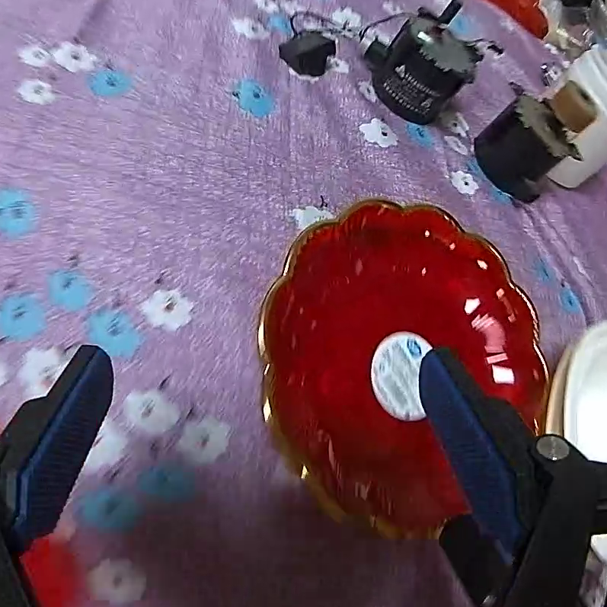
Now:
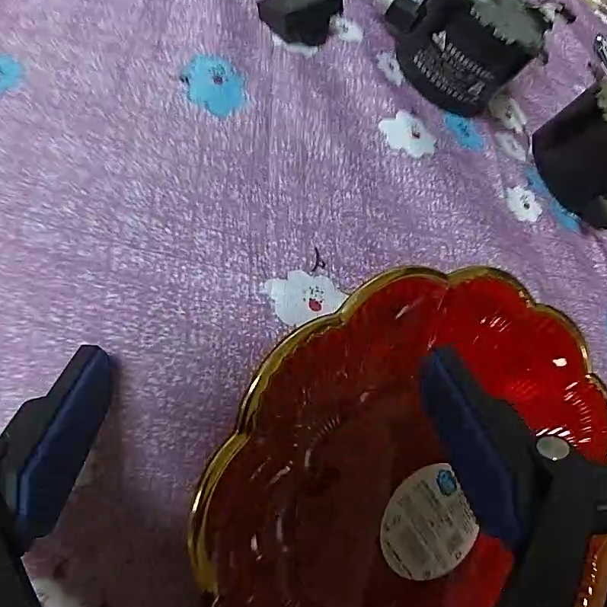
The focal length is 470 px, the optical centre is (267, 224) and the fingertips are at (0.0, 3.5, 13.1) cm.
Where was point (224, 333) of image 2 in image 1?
[270, 235]
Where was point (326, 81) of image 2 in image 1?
[325, 98]
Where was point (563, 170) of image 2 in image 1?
[496, 161]
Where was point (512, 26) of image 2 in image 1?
[450, 59]
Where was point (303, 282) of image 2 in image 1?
[314, 212]
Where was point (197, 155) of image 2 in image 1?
[247, 139]
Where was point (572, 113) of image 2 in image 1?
[501, 119]
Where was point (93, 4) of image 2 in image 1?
[170, 41]
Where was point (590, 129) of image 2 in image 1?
[512, 129]
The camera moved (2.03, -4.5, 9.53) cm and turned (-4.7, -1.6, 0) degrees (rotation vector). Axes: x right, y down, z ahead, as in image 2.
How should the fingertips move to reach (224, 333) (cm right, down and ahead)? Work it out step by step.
Match in image 1: (270, 235)
Lens distortion: small
With the camera's turn undone = (270, 235) rotated by (4.7, 1.6, 0) degrees = (283, 196)
Shift in y = 196 - 333 = -137 px
Pixels from centre = 196 - 224 = -28 px
Depth = (focal length × move down - pixels from centre × move ahead) / shift = (470 × (-4.5) - (-28) × 9.53) / (-137) = (-2115 - (-266.84)) / (-137) = -1848.16 / (-137) = 13.5 cm
Right of the camera = (x - centre x) × depth / focal length = (224 - 267) × 13.5 / 470 = -1.2 cm
Down from the camera = (y - centre y) × depth / focal length = (333 - 224) × 13.5 / 470 = 3.1 cm
Offset = (right, down, depth) - fingertips = (-1.2, 3.1, 13.5) - (0.0, 3.5, 13.1) = (-1.2, -0.4, 0.4) cm
Between the fingers? maybe
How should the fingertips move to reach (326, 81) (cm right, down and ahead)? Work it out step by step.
Match in image 1: (325, 98)
Lens distortion: small
With the camera's turn undone = (325, 98) rotated by (4.7, 1.6, 0) degrees = (340, 55)
Shift in y = 55 - 81 = -26 px
Pixels from centre = 55 - 224 = -169 px
Depth = (focal length × move down - pixels from centre × move ahead) / shift = (470 × (-4.5) - (-169) × 9.53) / (-26) = (-2115 - (-1610.57)) / (-26) = -504.43 / (-26) = 19.4 cm
Right of the camera ≈ 2.6 cm
Down from the camera ≈ -6.1 cm
Offset = (right, down, depth) - fingertips = (2.6, -6.1, 19.4) - (0.0, 3.5, 13.1) = (2.6, -9.6, 6.3) cm
Between the fingers? no
